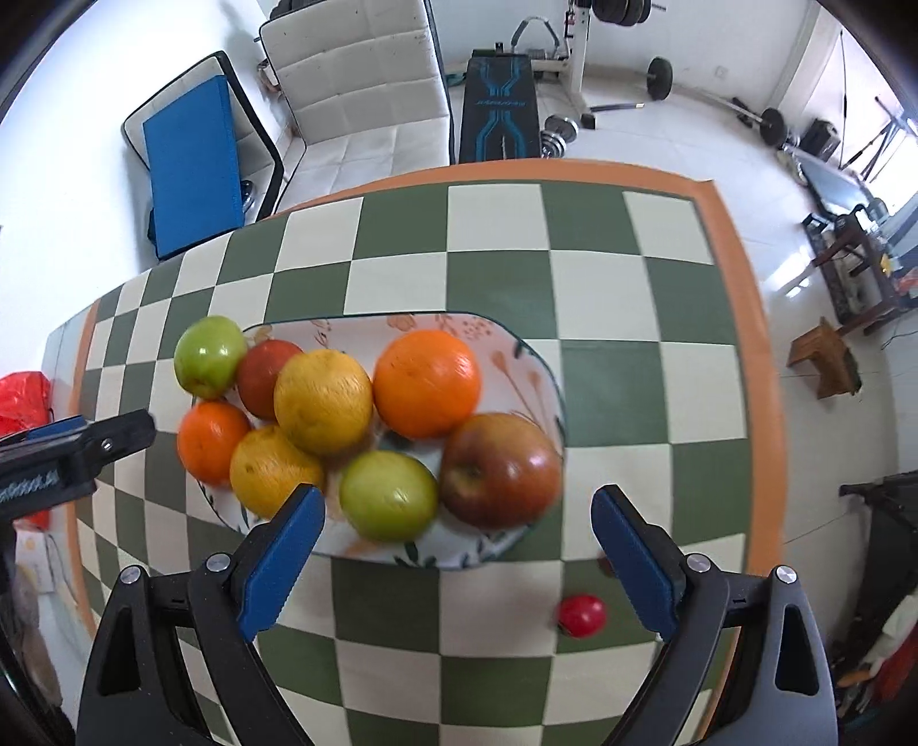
**Which would a vertical shutter slit moving right-to-left across the frame expose last, the rough-skinned yellow-orange citrus fruit @ (323, 392) or the red apple @ (498, 467)?**
the rough-skinned yellow-orange citrus fruit

**Suppose wrapping paper unrolled sideways across the frame reached the red apple @ (498, 467) first and the rough-skinned yellow-orange citrus fruit @ (323, 392) second. Which edge, right or left, did it start at?**
right

